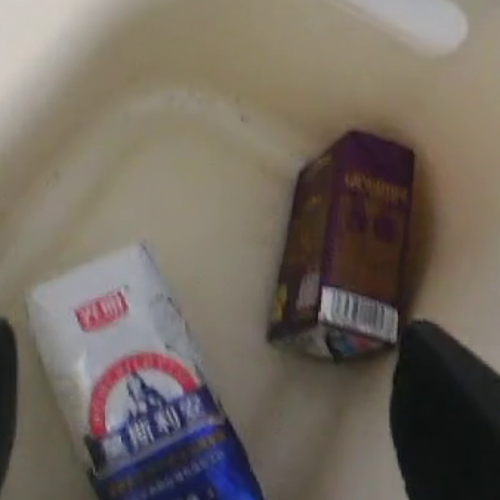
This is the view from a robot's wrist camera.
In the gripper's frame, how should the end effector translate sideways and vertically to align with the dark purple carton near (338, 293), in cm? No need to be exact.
The in-plane displacement from the gripper axis to the dark purple carton near (338, 293) amounts to 5 cm right and 6 cm down.
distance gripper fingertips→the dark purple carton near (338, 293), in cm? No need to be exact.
The dark purple carton near (338, 293) is 15 cm away.
